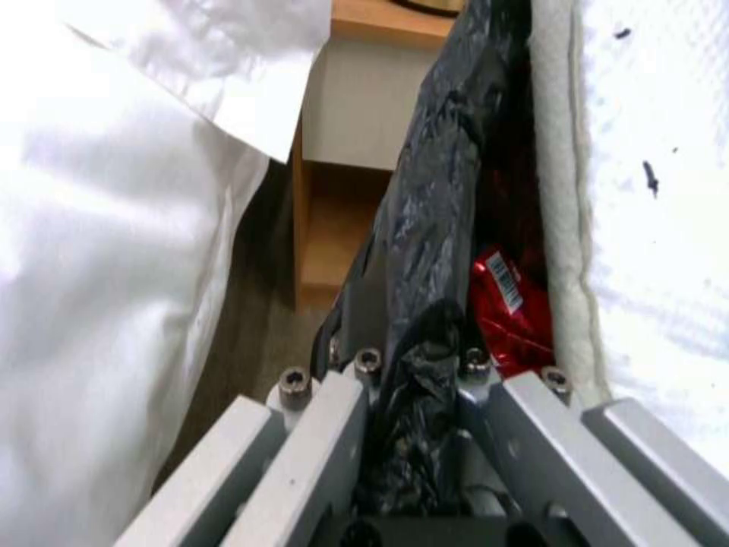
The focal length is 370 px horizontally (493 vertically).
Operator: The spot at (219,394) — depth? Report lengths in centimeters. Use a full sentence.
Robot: The spot at (219,394) lies at roughly 62.0 cm from the camera.
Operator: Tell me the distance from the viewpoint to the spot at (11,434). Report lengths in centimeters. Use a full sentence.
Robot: From the lens, the spot at (11,434) is about 12.3 cm away.
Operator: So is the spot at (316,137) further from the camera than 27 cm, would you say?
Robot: yes
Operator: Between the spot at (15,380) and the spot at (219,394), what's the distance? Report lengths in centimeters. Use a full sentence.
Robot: The segment joining the spot at (15,380) and the spot at (219,394) has a length of 52.2 cm.
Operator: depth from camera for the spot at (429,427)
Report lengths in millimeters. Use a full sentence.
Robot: From the lens, the spot at (429,427) is about 91 mm away.
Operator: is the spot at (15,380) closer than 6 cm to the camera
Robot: no
